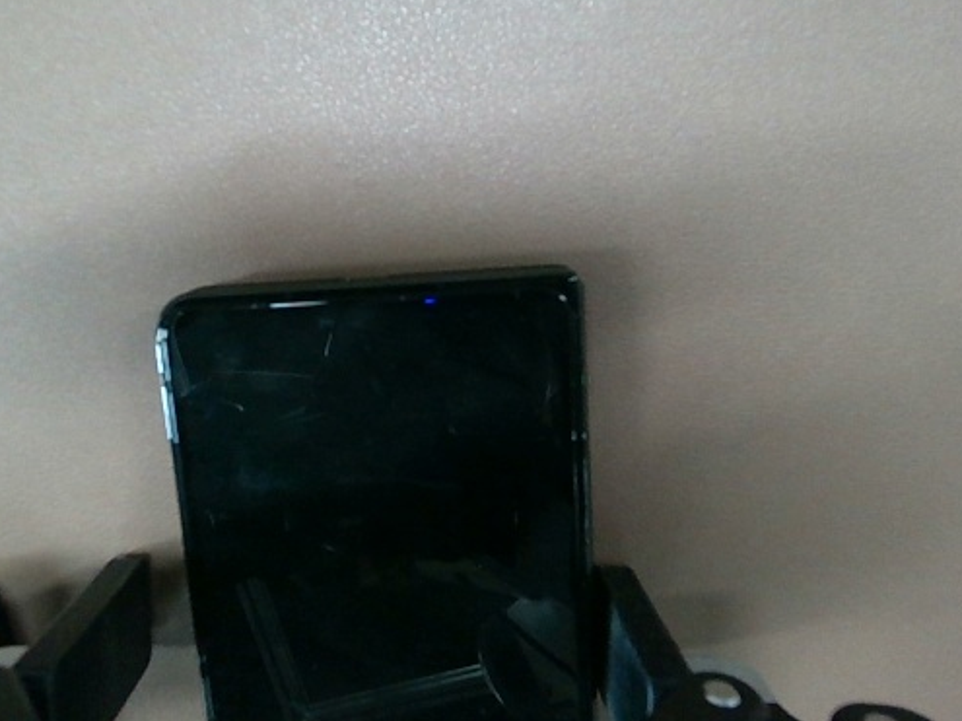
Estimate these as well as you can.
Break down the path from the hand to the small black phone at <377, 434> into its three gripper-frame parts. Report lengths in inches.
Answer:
right by 0.1 inches, up by 1.7 inches, back by 1.6 inches
